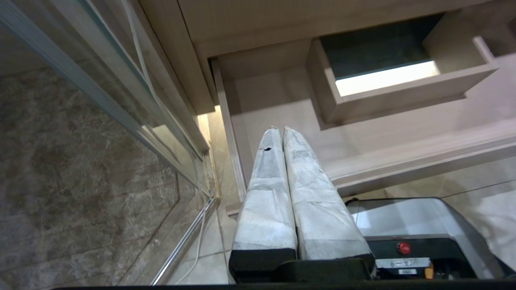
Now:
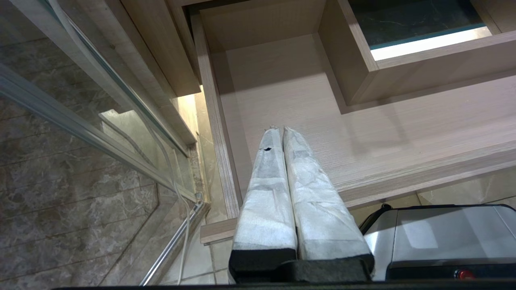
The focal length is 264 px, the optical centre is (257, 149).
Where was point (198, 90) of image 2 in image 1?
[213, 110]
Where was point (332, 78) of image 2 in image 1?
[315, 103]
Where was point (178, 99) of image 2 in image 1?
[198, 116]
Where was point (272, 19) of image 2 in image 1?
[270, 60]
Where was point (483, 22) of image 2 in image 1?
[431, 57]
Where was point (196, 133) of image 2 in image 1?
[209, 141]
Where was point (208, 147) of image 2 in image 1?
[218, 153]
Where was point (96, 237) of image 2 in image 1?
[130, 224]
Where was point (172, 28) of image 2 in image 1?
[199, 72]
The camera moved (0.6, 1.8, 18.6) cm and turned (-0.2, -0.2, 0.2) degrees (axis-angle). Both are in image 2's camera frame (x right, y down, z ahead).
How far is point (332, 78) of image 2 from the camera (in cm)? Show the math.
Match in image 1: (315, 103)
Lens distortion: small
Without the rotation = (315, 103) rotated by (0.2, 0.2, -0.2) degrees = (316, 102)
Disparity in y = 102 - 78 = 24 px
Pixels from centre = 102 - 149 = -47 px
Depth = (focal length × move down - pixels from centre × move ahead) / disparity = (264 × 1.8 - (-47) × 18.6) / 24 = (475.2 - (-874.2)) / 24 = 1349.4 / 24 = 56.2 cm
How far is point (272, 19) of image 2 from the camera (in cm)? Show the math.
Match in image 1: (270, 60)
Lens distortion: small
Without the rotation = (270, 60) rotated by (0.2, 0.2, -0.2) degrees = (271, 59)
Disparity in y = 59 - 19 = 40 px
Pixels from centre = 59 - 149 = -90 px
Depth = (focal length × move down - pixels from centre × move ahead) / disparity = (264 × 1.8 - (-90) × 18.6) / 40 = (475.2 - (-1674)) / 40 = 2149.2 / 40 = 53.7 cm
